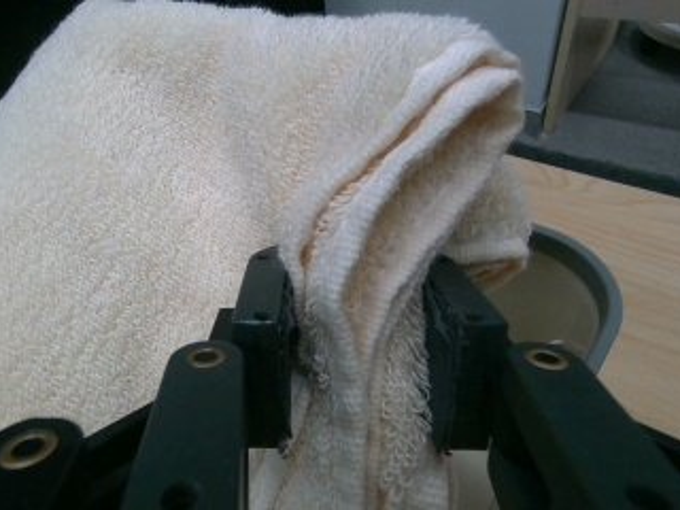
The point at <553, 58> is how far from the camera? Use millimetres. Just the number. 1204
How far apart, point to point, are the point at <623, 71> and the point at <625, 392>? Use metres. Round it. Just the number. 1.61
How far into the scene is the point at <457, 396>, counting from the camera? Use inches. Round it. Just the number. 3
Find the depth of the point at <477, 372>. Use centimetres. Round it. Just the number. 7
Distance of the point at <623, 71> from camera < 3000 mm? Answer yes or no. yes
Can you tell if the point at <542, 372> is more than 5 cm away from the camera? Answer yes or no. yes
